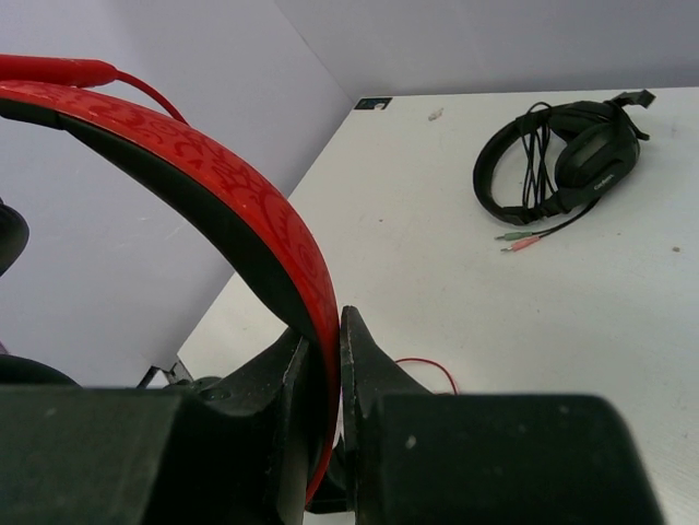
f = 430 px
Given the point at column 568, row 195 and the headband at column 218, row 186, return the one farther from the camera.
the point at column 568, row 195
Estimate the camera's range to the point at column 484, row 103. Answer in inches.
28.1 inches
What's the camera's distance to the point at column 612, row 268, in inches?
17.8 inches
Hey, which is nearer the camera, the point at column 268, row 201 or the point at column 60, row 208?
the point at column 268, row 201
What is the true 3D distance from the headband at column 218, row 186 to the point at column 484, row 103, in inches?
28.2 inches
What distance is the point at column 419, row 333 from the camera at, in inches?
21.9 inches
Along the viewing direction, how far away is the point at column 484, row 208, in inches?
23.6 inches
